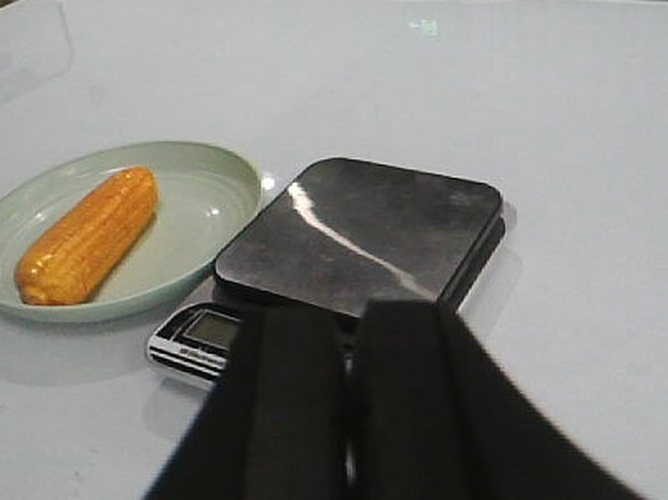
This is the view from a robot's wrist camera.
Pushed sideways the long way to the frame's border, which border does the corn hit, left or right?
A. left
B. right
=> B
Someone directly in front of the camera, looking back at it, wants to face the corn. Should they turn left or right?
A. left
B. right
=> B
